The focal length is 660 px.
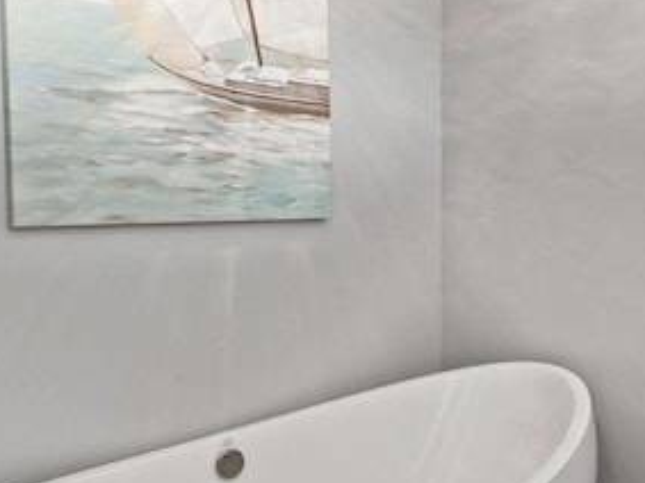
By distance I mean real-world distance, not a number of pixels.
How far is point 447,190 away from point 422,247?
8.4 inches

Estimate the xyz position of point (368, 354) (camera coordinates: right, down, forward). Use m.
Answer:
(0.15, 0.35, 2.07)

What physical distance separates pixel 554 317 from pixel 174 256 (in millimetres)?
1052

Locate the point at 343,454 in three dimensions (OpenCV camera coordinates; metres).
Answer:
(0.07, 0.56, 1.78)

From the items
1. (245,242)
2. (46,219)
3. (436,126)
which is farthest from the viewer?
(436,126)

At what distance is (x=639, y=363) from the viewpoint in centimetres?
162

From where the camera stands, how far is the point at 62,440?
5.23ft

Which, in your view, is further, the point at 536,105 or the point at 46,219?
the point at 536,105

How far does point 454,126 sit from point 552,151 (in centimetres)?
41

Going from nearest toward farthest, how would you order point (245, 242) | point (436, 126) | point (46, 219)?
point (46, 219) → point (245, 242) → point (436, 126)

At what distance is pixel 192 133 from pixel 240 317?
0.49 meters

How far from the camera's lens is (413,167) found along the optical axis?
2.14 metres

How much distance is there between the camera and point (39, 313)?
1.56 m

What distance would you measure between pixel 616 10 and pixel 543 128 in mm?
387

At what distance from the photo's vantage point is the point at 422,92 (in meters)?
2.15

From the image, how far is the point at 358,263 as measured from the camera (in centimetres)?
204

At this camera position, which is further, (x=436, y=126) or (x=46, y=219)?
(x=436, y=126)

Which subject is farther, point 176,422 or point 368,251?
point 368,251

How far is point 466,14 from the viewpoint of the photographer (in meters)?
2.08

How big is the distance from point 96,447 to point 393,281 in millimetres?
928

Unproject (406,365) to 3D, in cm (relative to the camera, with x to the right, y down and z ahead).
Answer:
(29, 41, 216)

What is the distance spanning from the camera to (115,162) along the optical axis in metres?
1.60

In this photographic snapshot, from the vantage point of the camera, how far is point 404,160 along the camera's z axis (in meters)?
2.12
